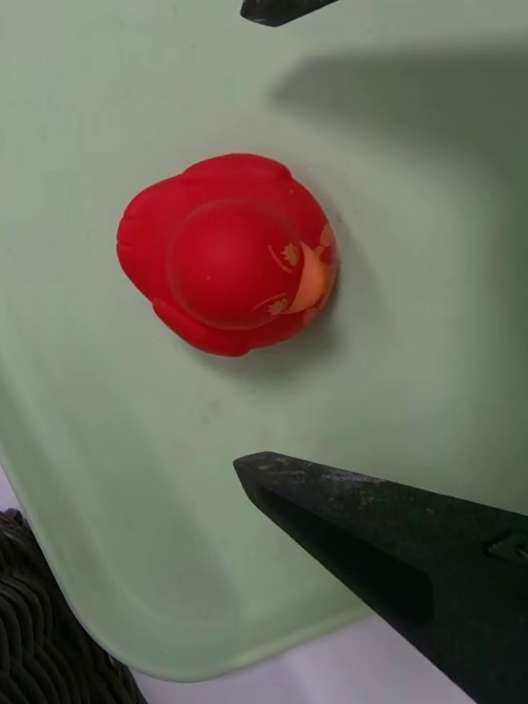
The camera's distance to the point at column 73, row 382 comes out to 0.17 meters.
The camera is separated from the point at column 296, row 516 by 0.10 meters.
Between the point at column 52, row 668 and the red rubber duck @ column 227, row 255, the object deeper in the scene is the point at column 52, row 668.
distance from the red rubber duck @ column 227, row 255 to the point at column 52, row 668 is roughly 0.12 meters
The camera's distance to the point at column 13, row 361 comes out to 0.18 meters.
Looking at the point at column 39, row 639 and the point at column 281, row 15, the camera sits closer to the point at column 281, row 15.
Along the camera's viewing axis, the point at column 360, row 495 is 0.10 meters out.
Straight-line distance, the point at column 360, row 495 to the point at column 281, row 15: 0.09 meters.
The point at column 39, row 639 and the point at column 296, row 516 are 0.09 meters apart.
